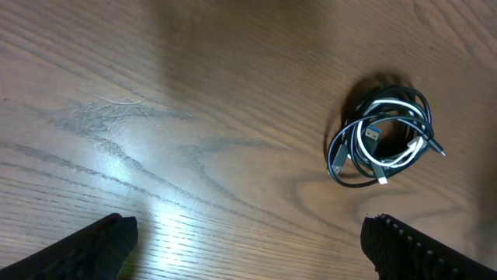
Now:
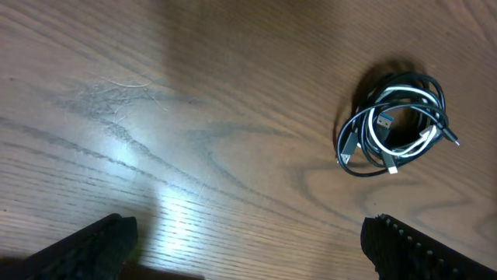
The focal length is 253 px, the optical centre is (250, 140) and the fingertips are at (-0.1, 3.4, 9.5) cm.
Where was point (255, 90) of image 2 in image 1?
[246, 105]
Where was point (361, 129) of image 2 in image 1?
[350, 141]
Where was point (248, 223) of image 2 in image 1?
[242, 236]
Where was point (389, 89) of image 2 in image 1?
[376, 102]
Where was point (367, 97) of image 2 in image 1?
[356, 110]
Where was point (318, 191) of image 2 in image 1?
[311, 203]
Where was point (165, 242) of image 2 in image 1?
[158, 257]
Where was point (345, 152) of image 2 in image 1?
[336, 163]
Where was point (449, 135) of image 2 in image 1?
[435, 146]
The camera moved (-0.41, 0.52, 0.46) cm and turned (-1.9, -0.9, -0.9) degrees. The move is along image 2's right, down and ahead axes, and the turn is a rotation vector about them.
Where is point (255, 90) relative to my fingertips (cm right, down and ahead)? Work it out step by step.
In image 1: (246, 105)
Lens distortion: small
With the camera's turn undone = (246, 105) rotated by (1.9, 0.9, 0.9) degrees = (251, 96)
Parallax in y = 96 − 90 = 6 px, too small to triangulate
Depth ≈ 23.9 cm
Right of the camera = (x − centre x) × depth / focal length = (255 − 250) × 23.9 / 253 = 0.5 cm
Down from the camera = (y − centre y) × depth / focal length = (90 − 140) × 23.9 / 253 = -4.7 cm
From the fingertips = (right, down, depth) − fingertips = (0.5, -4.7, 23.9) − (-0.1, 3.4, 9.5) = (0.6, -8.1, 14.4) cm
Between the fingers? no
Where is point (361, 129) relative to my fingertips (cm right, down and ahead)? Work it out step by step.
In image 1: (350, 141)
Lens distortion: small
With the camera's turn undone = (350, 141) rotated by (1.9, 0.9, 0.9) degrees = (355, 134)
Parallax in x = 355 − 361 = -6 px, too small to triangulate
Depth ≈ 25.1 cm
Right of the camera = (x − centre x) × depth / focal length = (361 − 250) × 25.1 / 253 = 11.0 cm
Down from the camera = (y − centre y) × depth / focal length = (129 − 140) × 25.1 / 253 = -1.1 cm
From the fingertips = (right, down, depth) − fingertips = (11.0, -1.1, 25.1) − (-0.1, 3.4, 9.5) = (11.1, -4.5, 15.6) cm
Between the fingers? no
